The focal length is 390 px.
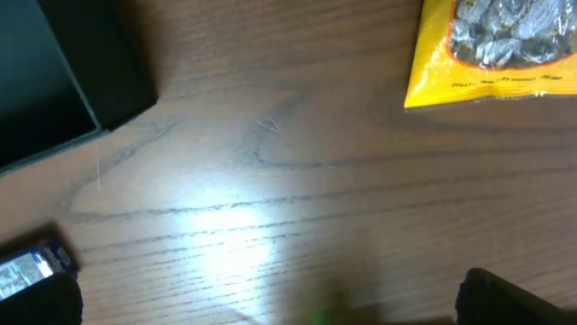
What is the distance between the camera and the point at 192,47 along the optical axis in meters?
0.236

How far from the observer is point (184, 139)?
254mm

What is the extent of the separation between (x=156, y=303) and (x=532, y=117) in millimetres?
291

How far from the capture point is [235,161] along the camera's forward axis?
0.260m

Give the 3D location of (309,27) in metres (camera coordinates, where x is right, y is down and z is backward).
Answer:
(0.012, -0.081, -0.236)

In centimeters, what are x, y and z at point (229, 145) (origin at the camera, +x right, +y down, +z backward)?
(-3.9, -1.1, -25.6)

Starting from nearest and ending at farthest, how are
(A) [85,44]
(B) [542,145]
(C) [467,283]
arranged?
(C) [467,283] < (A) [85,44] < (B) [542,145]

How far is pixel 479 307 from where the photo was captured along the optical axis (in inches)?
3.42

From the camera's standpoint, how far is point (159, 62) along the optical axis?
238 millimetres

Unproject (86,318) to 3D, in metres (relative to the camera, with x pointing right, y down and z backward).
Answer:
(-0.156, 0.120, -0.293)

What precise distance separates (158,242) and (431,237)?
193 millimetres

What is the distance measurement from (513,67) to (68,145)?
0.235m

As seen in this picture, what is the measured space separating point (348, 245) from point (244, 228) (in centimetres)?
7.4

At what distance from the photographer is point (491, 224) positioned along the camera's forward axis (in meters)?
0.280

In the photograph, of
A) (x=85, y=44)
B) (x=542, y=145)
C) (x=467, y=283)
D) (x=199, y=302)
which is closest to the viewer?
(x=467, y=283)

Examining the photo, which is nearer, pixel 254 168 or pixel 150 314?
pixel 254 168

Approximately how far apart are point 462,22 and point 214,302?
24.6 cm

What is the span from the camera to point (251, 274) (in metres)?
0.286

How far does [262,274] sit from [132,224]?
0.100 meters

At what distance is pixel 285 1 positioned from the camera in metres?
0.231

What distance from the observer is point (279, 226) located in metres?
0.275

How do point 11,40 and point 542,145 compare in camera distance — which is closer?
point 11,40
